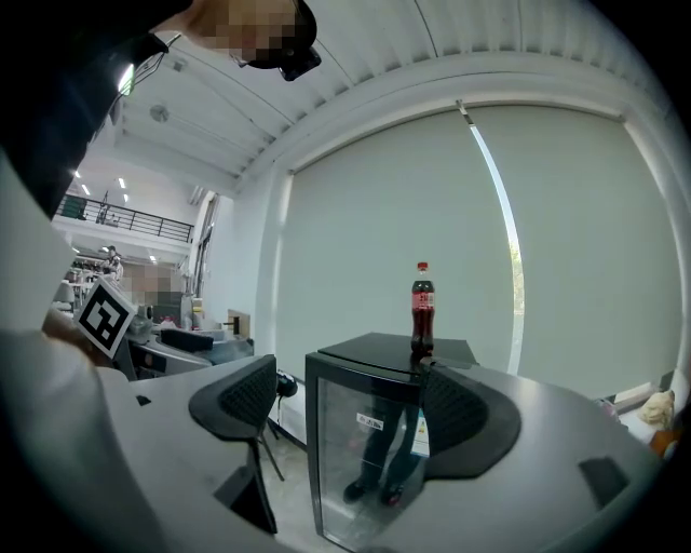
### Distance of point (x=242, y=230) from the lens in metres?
1.64 m, roughly.

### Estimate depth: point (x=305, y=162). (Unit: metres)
The depth is 1.44 m.

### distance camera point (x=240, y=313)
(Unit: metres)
1.36 m, roughly.

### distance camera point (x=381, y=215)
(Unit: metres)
I'd say 0.95 m.

